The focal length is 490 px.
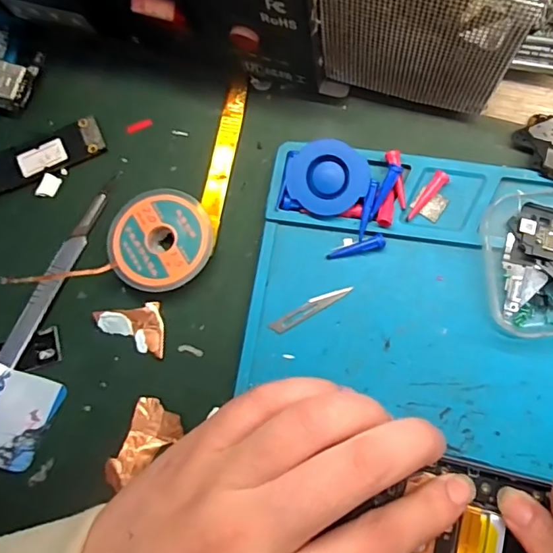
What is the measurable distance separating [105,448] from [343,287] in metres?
0.122

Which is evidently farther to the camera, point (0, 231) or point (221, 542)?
point (0, 231)

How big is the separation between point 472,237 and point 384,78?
0.086m

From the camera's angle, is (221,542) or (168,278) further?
(168,278)

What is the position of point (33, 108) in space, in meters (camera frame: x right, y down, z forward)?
(-0.117, -0.086, 0.260)

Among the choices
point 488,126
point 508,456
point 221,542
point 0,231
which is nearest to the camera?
point 221,542

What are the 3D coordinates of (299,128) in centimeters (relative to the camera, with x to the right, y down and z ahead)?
(1.3, -7.6, 24.2)

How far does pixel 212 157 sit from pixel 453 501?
0.184 m

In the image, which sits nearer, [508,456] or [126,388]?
[508,456]

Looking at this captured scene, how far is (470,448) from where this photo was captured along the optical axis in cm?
20.7

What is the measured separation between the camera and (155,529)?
179 millimetres

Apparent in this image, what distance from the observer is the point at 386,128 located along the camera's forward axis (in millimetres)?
235

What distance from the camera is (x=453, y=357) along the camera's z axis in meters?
0.213

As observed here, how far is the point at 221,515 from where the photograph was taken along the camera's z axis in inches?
6.63

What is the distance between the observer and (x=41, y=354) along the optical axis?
244 mm

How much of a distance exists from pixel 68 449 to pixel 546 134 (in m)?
0.260

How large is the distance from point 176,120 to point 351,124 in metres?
0.088

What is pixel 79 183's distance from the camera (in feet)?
0.841

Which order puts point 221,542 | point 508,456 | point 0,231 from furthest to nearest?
1. point 0,231
2. point 508,456
3. point 221,542

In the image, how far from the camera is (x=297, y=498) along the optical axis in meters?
0.164

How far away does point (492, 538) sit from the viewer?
196mm

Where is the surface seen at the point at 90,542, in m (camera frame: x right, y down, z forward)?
(-0.058, 0.086, 0.187)
